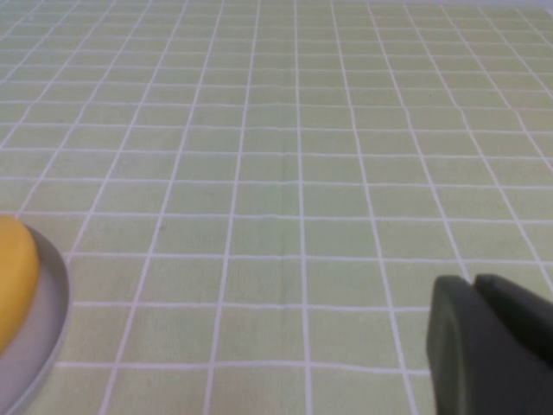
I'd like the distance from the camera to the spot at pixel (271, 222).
~35.0 cm
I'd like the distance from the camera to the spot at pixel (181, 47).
~57.5 cm
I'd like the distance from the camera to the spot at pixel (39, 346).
~26.8 cm
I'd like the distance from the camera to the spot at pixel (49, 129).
~44.0 cm
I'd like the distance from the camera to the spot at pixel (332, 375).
~26.0 cm
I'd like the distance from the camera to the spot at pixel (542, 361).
~8.0 cm
